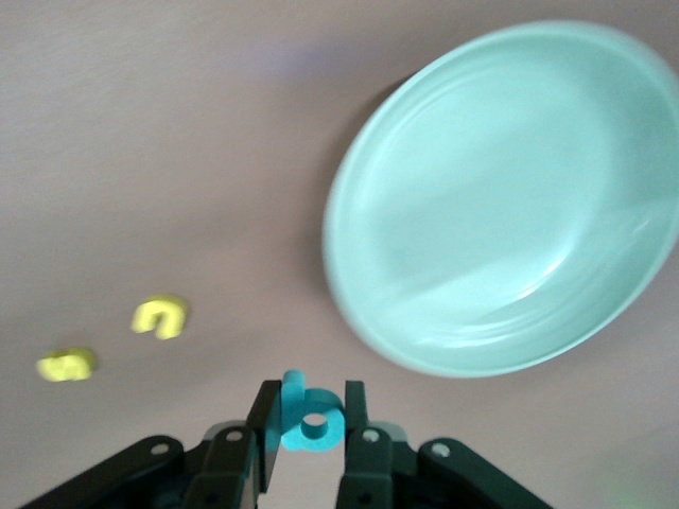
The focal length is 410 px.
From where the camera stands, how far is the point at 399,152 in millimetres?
214

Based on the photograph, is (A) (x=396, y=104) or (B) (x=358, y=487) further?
(A) (x=396, y=104)

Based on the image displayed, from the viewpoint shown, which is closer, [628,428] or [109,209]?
[109,209]

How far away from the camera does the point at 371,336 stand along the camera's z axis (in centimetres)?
24.2

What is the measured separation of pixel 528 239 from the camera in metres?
0.248

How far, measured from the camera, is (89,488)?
9.5cm

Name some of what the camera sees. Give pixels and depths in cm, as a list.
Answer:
- green plate (509, 200): 23.6 cm

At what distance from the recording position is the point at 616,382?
0.316 m

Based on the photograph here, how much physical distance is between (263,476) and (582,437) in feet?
1.061

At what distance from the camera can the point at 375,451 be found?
0.362 ft

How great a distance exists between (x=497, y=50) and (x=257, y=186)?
13.4cm

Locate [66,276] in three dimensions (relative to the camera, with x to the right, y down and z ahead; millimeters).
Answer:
(-158, 11, 233)

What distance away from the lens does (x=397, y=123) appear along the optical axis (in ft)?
0.663

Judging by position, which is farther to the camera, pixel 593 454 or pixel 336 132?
pixel 593 454

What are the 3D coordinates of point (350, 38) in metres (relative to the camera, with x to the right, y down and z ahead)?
(0.004, -0.103, 0.194)

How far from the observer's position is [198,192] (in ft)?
0.720

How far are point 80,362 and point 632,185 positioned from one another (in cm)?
34.5

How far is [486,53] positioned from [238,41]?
0.377ft
